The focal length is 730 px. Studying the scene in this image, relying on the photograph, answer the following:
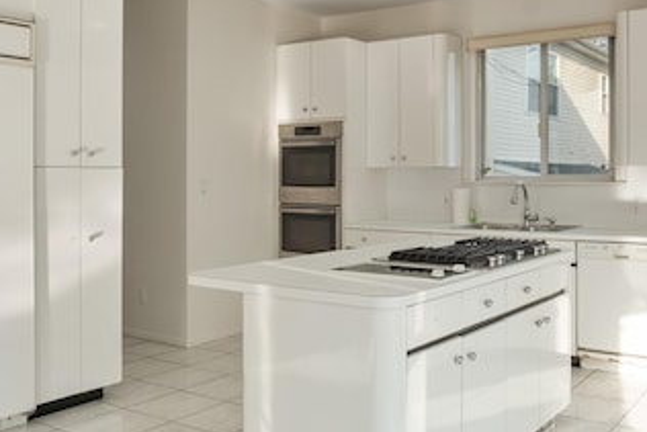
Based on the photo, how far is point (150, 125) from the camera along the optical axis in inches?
217

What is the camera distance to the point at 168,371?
4776 millimetres

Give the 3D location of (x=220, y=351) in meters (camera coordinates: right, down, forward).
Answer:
(-0.71, 0.93, 5.22)

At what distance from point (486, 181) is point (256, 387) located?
10.8ft

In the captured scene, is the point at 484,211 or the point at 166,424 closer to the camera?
the point at 166,424

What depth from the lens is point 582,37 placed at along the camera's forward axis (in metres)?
4.90

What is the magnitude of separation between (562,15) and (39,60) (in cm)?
345

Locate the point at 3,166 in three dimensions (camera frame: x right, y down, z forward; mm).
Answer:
(-1516, -243, 3615)

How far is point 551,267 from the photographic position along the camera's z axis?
3306 mm

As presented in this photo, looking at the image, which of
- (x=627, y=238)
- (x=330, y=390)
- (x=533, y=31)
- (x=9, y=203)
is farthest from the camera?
(x=533, y=31)

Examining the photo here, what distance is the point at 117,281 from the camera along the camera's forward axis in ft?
14.0

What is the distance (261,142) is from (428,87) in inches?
56.0

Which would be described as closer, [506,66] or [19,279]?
[19,279]

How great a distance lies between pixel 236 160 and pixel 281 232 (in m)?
0.76

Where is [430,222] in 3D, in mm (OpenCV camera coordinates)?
(860, 45, 5713)

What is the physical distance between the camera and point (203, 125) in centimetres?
533

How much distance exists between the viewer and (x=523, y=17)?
5.23 m

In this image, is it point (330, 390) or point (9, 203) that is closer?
point (330, 390)

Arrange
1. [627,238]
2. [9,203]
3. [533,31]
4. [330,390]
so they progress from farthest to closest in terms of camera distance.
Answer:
[533,31] > [627,238] > [9,203] > [330,390]

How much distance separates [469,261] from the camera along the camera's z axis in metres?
2.76

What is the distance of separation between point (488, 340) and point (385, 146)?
303 centimetres

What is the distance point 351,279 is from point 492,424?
0.85 metres

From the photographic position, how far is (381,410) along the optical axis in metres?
2.32
